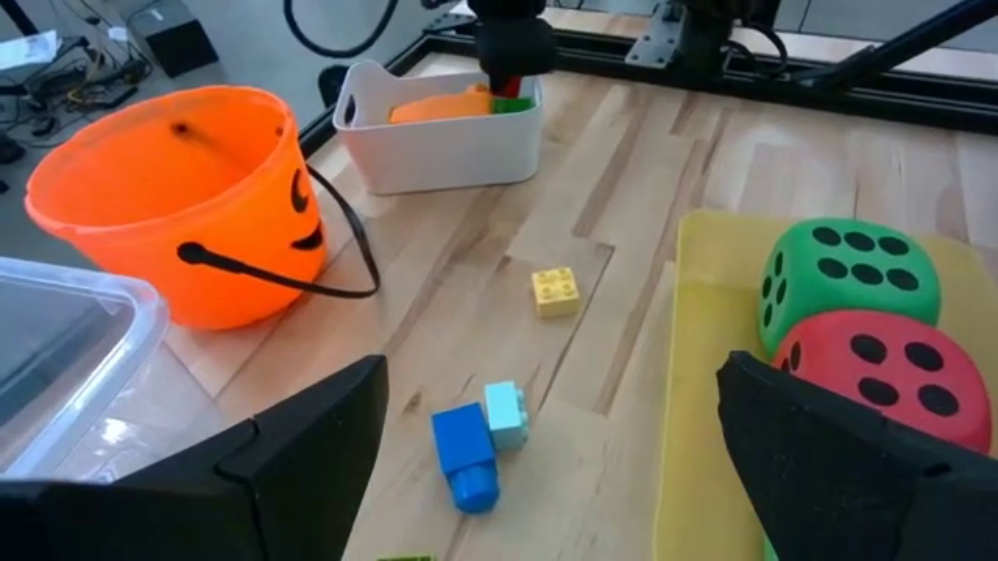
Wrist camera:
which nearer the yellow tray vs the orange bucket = the yellow tray
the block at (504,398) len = 42 mm
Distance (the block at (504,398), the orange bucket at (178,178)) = 354 mm
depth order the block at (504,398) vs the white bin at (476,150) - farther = the white bin
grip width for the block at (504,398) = 25 mm
